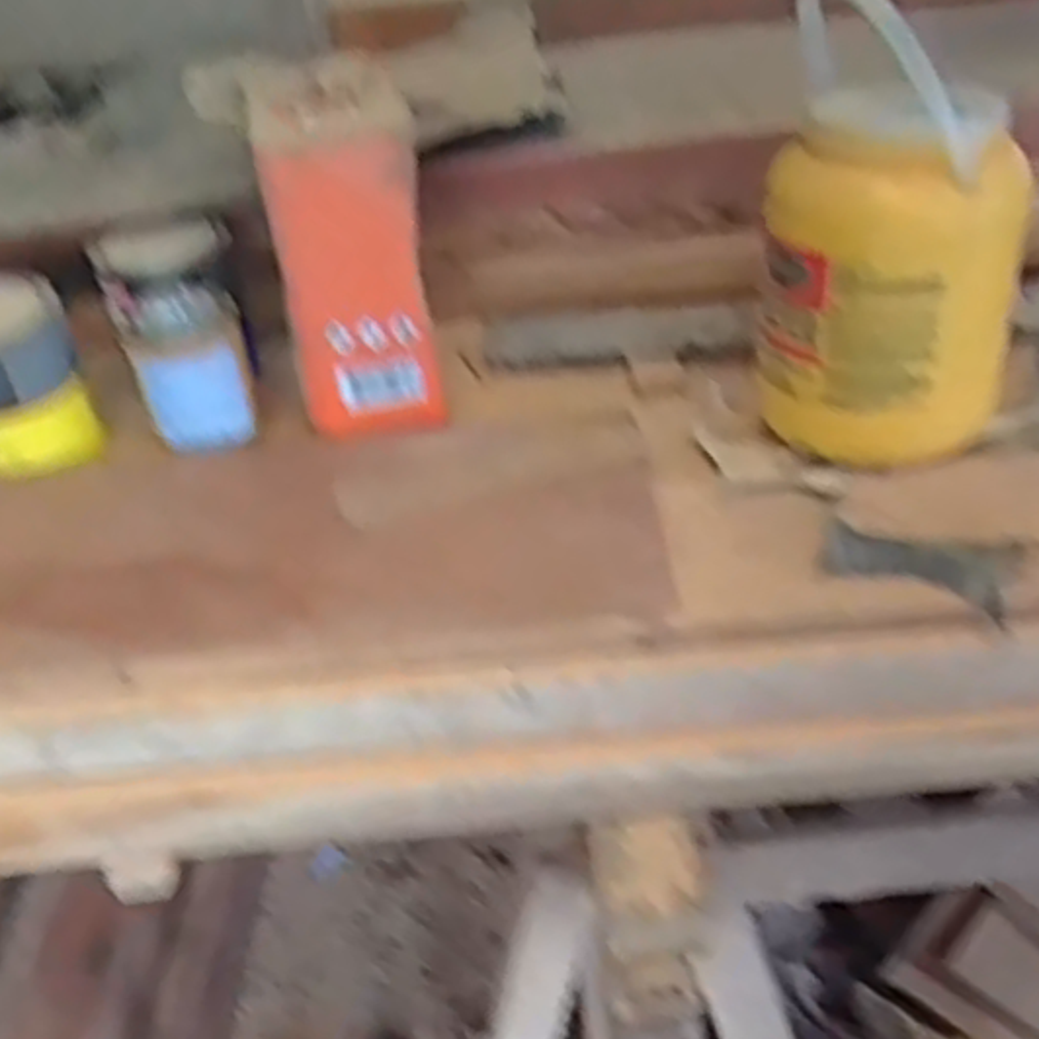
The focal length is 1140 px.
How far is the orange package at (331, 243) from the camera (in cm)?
82.6
